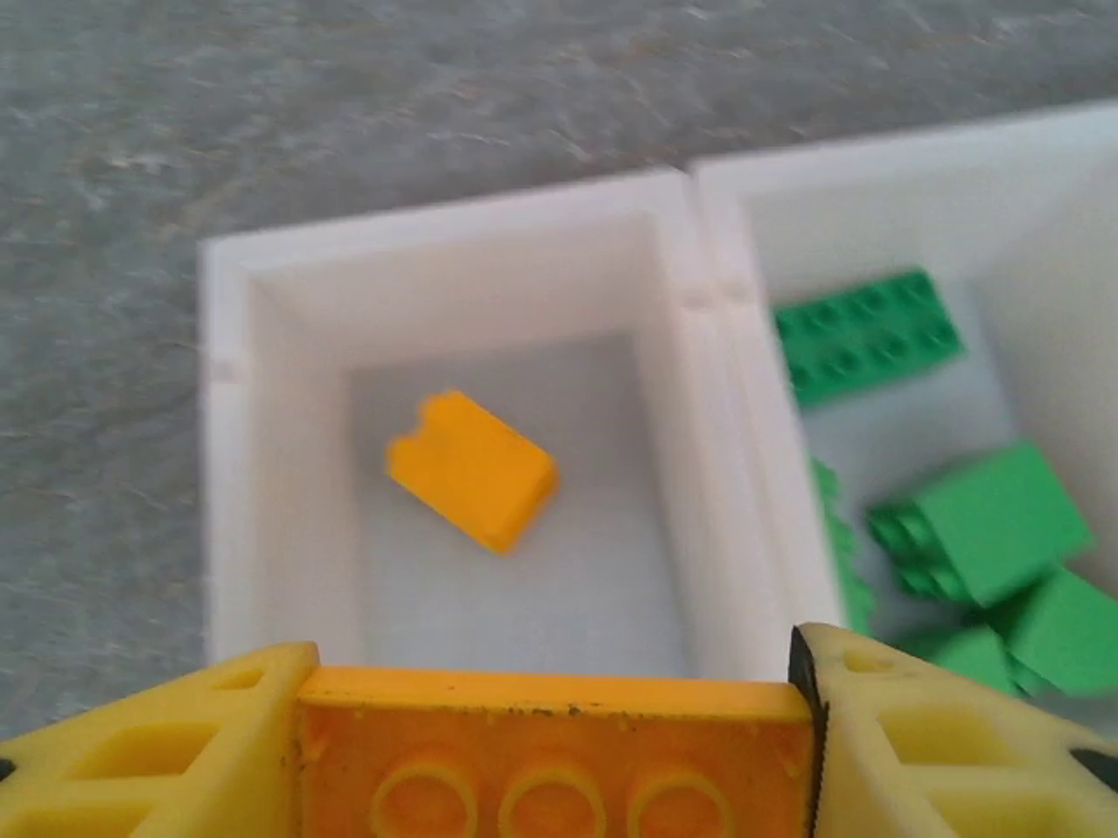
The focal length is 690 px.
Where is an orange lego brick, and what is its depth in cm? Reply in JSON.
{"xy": [552, 760], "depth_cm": 7.4}
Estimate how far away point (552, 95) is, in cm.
26.7
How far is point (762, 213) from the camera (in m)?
0.17
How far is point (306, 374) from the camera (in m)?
0.20
